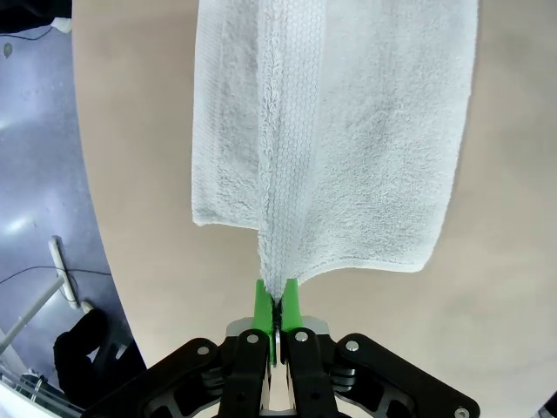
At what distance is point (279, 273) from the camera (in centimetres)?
14.3

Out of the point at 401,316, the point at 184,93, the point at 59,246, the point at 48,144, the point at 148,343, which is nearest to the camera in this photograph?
the point at 184,93

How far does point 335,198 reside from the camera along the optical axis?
7.31 inches

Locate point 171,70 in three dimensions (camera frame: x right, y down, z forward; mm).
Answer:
(-67, -92, 178)

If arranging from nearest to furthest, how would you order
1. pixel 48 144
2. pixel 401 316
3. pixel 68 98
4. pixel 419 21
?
pixel 419 21
pixel 401 316
pixel 68 98
pixel 48 144

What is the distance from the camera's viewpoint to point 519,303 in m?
0.224

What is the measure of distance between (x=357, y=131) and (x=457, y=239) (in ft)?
0.369

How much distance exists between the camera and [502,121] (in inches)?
6.44

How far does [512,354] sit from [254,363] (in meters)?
0.329

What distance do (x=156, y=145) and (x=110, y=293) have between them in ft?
5.476

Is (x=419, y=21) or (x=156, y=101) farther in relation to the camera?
(x=156, y=101)

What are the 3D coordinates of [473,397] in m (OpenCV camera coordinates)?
(0.243, 0.226, 0.292)

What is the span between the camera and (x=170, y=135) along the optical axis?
19.8cm

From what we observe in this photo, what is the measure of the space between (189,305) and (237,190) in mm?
121

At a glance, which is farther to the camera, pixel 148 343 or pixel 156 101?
pixel 148 343

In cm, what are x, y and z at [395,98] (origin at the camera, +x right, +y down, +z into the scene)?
(6.7, -6.6, 16.2)

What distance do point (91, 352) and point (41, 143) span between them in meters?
1.124

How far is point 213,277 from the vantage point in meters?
0.245

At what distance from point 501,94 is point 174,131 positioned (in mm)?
217

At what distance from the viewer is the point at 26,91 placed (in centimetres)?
108.4

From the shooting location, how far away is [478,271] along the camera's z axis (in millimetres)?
214

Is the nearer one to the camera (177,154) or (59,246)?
(177,154)

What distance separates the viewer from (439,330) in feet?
0.803
